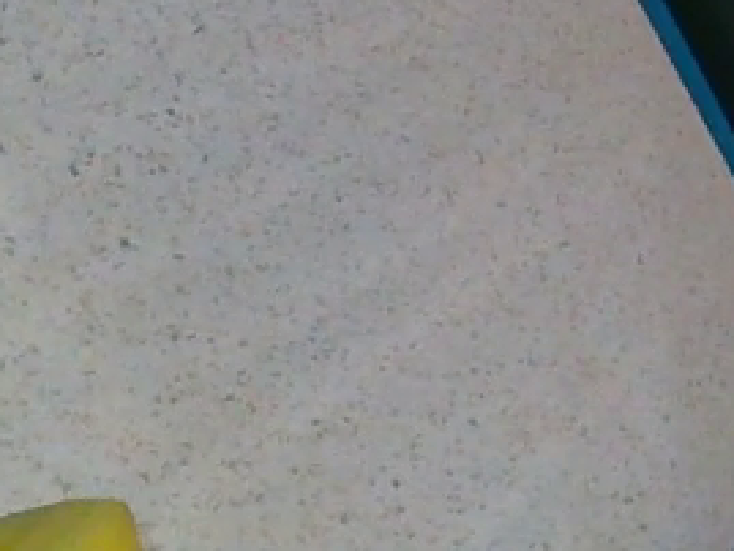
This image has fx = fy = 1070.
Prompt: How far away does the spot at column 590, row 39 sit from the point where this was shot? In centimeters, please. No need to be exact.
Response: Roughly 61 cm.

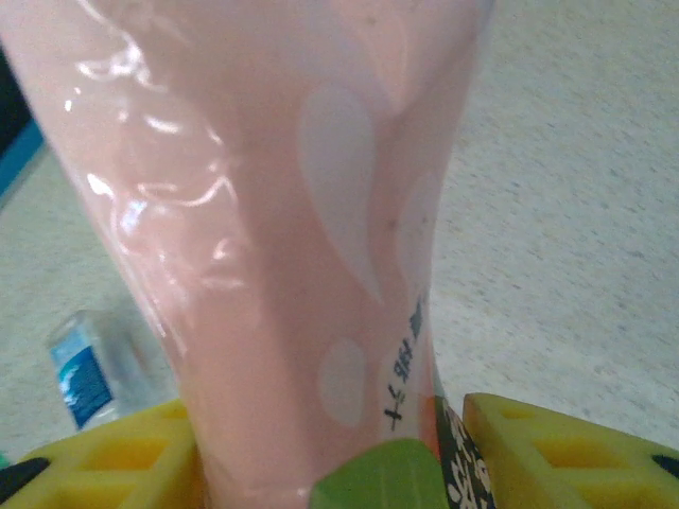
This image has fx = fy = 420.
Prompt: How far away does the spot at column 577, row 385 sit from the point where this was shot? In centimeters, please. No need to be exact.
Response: Roughly 30 cm.

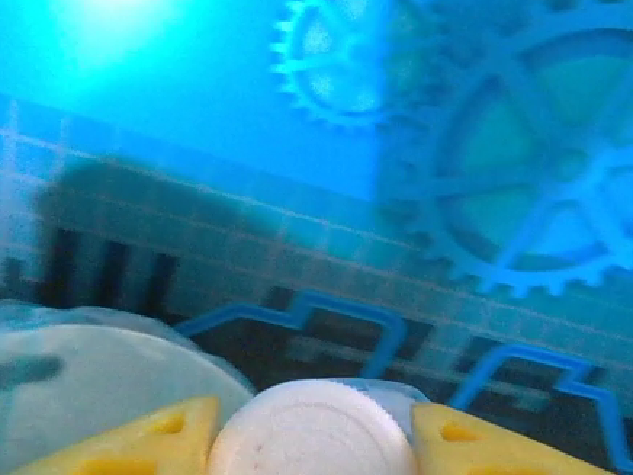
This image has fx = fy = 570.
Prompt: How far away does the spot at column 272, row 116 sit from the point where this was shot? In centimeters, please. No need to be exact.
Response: Roughly 43 cm.

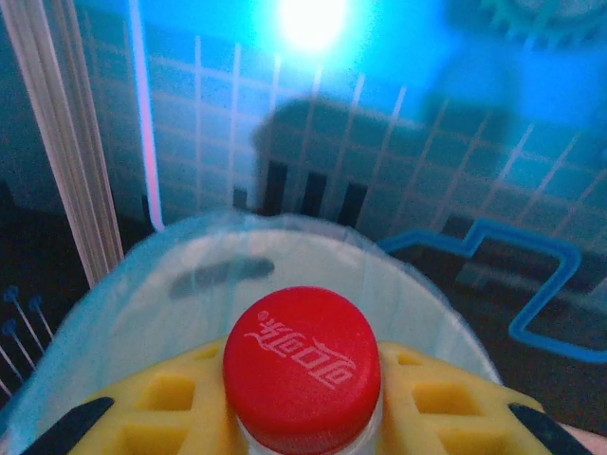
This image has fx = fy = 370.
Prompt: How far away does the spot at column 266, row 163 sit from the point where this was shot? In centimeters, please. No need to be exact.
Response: Roughly 39 cm.

